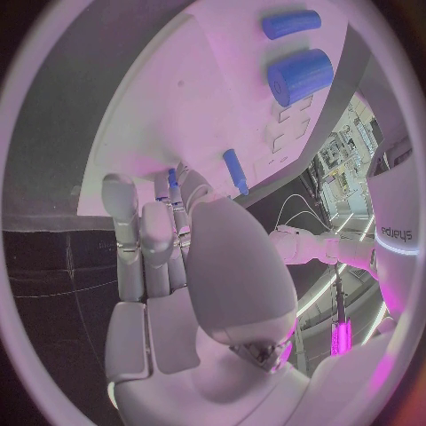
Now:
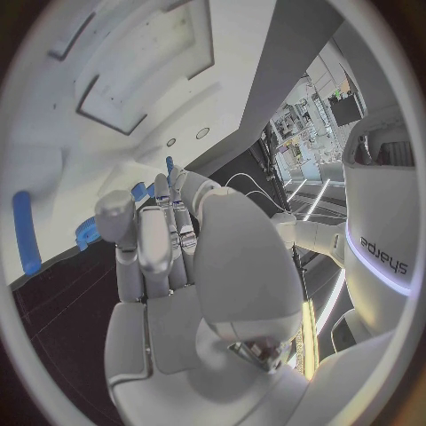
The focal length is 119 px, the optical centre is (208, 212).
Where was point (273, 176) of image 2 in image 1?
[320, 202]
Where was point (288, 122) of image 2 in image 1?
[334, 151]
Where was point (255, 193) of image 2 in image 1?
[305, 213]
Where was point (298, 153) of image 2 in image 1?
[345, 183]
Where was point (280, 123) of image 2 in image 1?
[325, 152]
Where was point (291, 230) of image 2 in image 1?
[335, 246]
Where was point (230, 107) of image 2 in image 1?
[298, 145]
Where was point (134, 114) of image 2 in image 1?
[278, 146]
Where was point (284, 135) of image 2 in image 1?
[330, 164]
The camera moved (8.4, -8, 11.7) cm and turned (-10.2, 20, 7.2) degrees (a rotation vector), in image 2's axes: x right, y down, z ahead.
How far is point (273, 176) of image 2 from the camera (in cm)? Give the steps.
In image 1: (320, 202)
Lens distortion: too large to triangulate
Depth ≈ 65.3 cm
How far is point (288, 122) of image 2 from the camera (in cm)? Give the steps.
In image 1: (334, 151)
Lens distortion: too large to triangulate
Depth ≈ 253.6 cm
